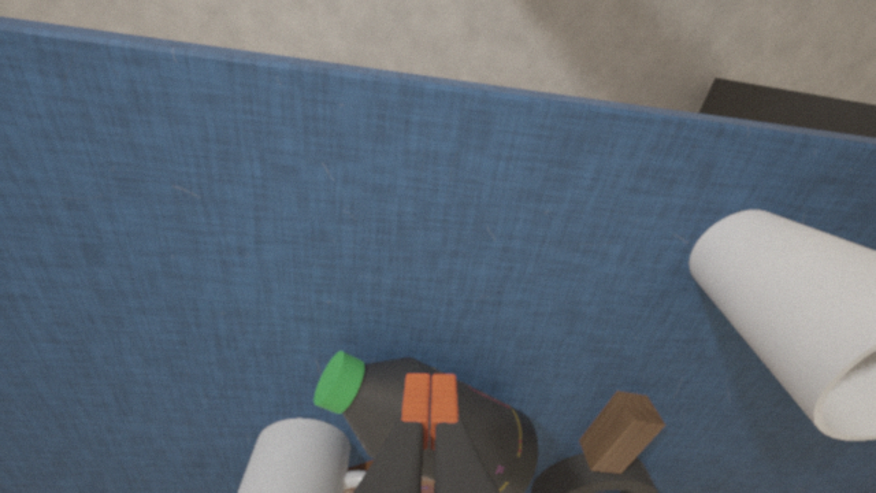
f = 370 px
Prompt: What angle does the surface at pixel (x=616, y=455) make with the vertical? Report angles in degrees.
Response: Around 90 deg

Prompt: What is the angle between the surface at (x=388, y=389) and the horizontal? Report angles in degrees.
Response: Around 69 deg

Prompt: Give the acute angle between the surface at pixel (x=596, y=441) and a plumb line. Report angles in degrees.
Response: Around 0 deg

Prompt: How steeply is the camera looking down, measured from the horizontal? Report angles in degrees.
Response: Around 59 deg

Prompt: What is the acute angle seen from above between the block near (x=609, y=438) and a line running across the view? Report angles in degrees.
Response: Around 74 deg

